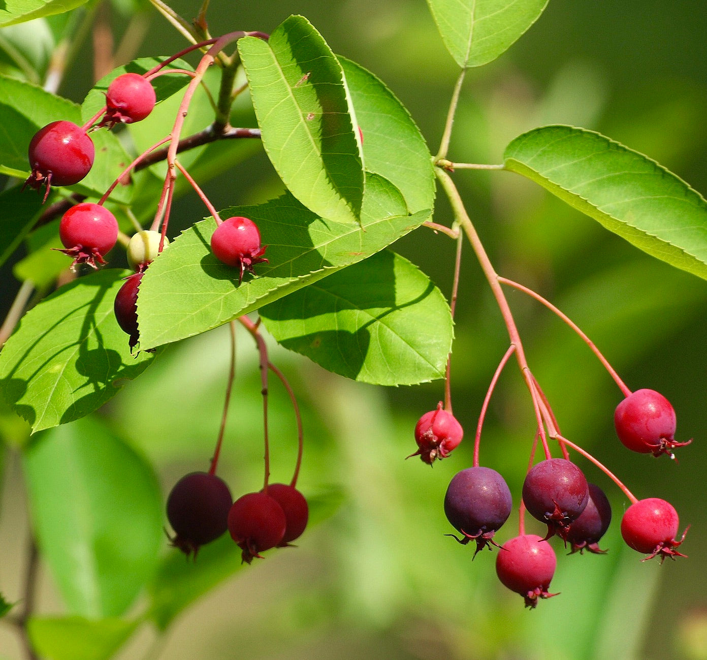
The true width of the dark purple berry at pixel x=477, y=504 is one centimetre.
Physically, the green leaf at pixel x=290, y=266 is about four centimetres in length.
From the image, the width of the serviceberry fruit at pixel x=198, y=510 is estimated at one centimetre.
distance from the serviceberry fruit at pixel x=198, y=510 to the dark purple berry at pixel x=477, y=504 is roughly five centimetres
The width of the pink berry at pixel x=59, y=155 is one centimetre.
